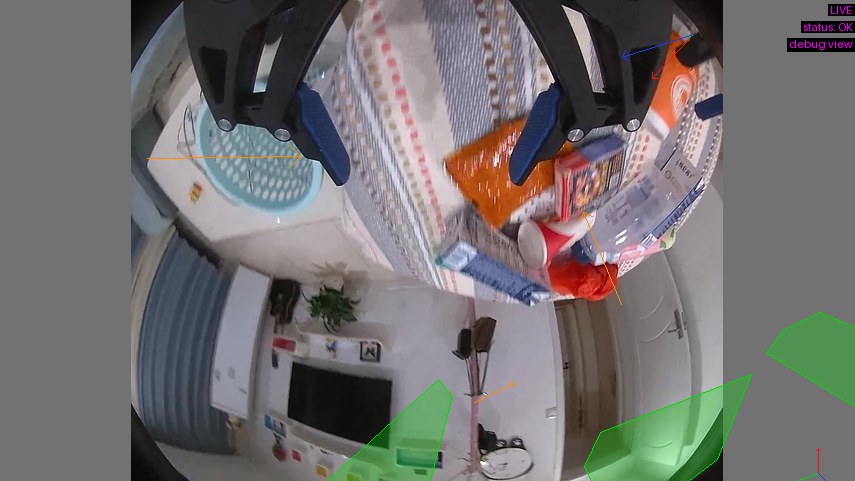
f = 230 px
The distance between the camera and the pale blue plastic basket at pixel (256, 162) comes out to 366 mm.
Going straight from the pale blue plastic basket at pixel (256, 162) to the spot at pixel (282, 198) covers 124 mm.
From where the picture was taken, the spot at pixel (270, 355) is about 1843 mm away.
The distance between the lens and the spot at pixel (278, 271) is 2067 mm.
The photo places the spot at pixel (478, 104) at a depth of 151 mm.
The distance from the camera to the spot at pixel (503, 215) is 210 mm.
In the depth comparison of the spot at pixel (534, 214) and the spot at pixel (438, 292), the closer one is the spot at pixel (534, 214).
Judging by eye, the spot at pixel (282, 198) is 371 mm from the camera.
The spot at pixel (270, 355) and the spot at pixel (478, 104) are 2810 mm apart.
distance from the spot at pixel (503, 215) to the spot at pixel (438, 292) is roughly 1803 mm
